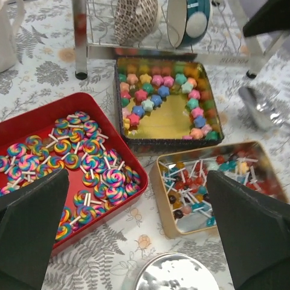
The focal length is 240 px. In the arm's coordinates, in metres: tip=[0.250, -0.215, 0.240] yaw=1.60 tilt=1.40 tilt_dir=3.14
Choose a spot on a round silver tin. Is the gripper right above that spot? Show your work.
Round silver tin: at (175, 275)
Spot straight below the gripper: (107, 234)
Offset right in the picture ≈ 0.060 m
Offset up in the picture ≈ -0.052 m
Picture right, in the arm's axes = (cos(yaw), sin(yaw)) = (cos(1.60), sin(1.60)) = (-0.029, 1.000)
Picture up, in the arm's axes = (-sin(yaw), cos(yaw)) = (-1.000, -0.029)
Move = offset right * picture right + offset up * picture up = 0.060 * (-0.029, 1.000) + (-0.052) * (-1.000, -0.029) = (0.050, 0.062) m
Target = tip + move = (0.250, -0.215) + (0.050, 0.062) = (0.300, -0.153) m
Distance to move = sqrt(0.050^2 + 0.062^2) = 0.080 m
Lined up (within 0.02 m)? 0.080 >= 0.02, so no
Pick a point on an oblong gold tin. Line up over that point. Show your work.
Oblong gold tin: at (162, 199)
Spot straight below the gripper: (107, 234)
Offset right in the picture ≈ 0.072 m
Offset up in the picture ≈ 0.046 m
Picture right, in the arm's axes = (cos(yaw), sin(yaw)) = (cos(1.60), sin(1.60)) = (-0.029, 1.000)
Picture up, in the arm's axes = (-sin(yaw), cos(yaw)) = (-1.000, -0.029)
Move = offset right * picture right + offset up * picture up = 0.072 * (-0.029, 1.000) + 0.046 * (-1.000, -0.029) = (-0.048, 0.071) m
Target = tip + move = (0.250, -0.215) + (-0.048, 0.071) = (0.202, -0.144) m
Distance to move = sqrt((-0.048)^2 + 0.071^2) = 0.086 m
Lined up before the move (within 0.02 m)? 0.086 >= 0.02, so no
